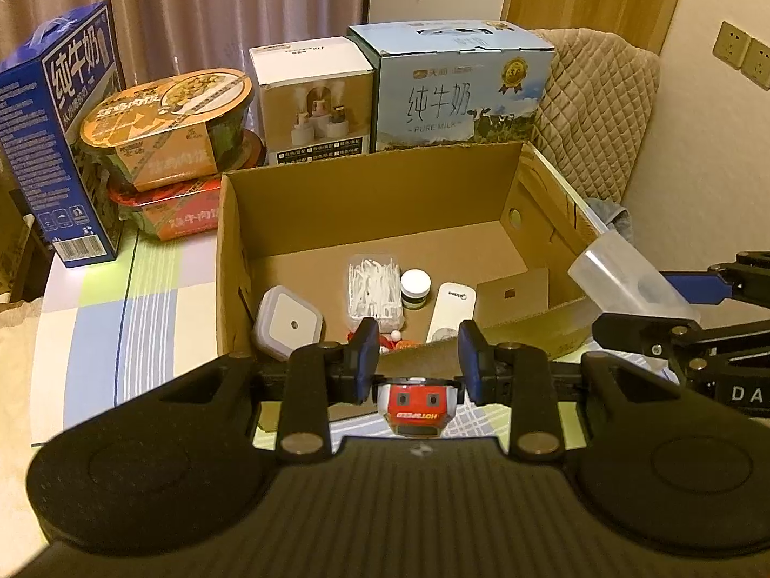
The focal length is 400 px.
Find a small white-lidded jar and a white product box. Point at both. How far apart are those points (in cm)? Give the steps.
Small white-lidded jar: at (415, 289), depth ~ 40.7 cm
White product box: at (314, 98), depth ~ 41.9 cm
Offset across the image ~ 23.3 cm
Depth offset = 41.9 - 40.7 = 1.2 cm
Straight-line distance = sqrt(offset across the image**2 + depth offset**2) = sqrt(23.3**2 + 1.2**2) = 23.3 cm
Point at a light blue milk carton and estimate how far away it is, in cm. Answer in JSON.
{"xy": [457, 92], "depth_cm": 49.6}
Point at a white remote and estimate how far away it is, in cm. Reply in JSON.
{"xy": [450, 312], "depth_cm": 40.8}
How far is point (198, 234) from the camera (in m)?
0.458
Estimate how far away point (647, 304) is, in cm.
16.9
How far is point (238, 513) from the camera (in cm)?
4.1
